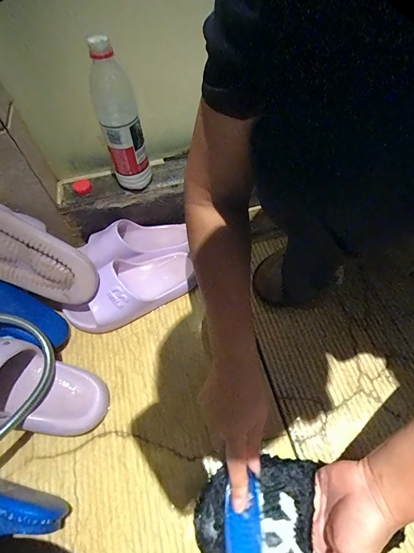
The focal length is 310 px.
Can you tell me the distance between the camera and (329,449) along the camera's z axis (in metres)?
0.432

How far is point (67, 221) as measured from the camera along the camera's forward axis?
58.8 centimetres

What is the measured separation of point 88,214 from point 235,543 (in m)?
0.529

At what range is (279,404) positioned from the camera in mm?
465

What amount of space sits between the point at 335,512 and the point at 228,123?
0.411 meters

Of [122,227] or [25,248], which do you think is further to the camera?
[122,227]

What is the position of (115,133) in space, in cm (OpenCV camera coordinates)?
(-13.5, -21.1, 45.7)

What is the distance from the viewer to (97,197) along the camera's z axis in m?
0.568

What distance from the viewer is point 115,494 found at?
0.418 metres

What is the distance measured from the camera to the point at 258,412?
1.515ft

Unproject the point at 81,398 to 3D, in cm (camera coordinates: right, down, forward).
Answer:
(-18.2, 17.7, 44.9)

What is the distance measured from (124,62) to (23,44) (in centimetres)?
12.2

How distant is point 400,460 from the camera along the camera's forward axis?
292mm

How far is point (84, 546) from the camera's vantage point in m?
0.389

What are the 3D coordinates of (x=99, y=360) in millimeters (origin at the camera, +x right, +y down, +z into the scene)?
(-178, 139, 511)

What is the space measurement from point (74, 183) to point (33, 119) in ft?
0.379

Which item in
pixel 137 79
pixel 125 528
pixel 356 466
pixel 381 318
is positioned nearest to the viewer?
pixel 356 466

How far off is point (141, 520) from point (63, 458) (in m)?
0.138

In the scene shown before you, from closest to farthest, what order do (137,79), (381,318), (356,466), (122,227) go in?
(356,466)
(137,79)
(381,318)
(122,227)

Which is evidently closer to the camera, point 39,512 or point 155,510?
point 39,512

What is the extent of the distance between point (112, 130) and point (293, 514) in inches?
21.09

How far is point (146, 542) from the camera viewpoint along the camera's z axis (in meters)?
0.390
